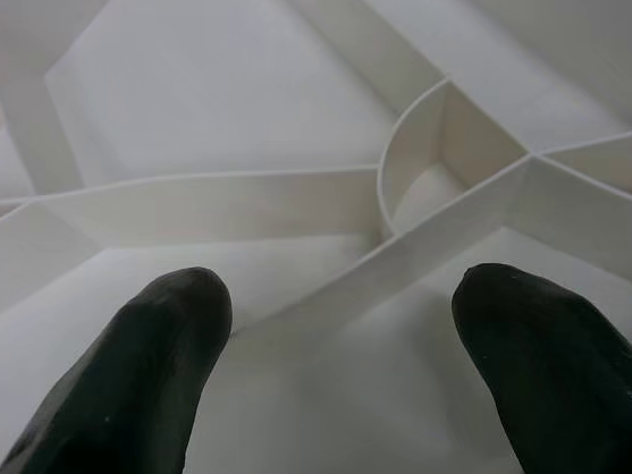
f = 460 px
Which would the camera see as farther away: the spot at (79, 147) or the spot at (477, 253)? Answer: the spot at (79, 147)
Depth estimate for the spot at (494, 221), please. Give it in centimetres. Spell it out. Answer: twelve centimetres
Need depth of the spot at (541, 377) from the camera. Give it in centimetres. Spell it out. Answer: seven centimetres
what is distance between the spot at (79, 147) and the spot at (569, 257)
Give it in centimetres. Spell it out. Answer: seventeen centimetres
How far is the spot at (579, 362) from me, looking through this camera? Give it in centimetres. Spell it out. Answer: six centimetres
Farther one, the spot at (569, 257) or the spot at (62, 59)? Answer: the spot at (62, 59)
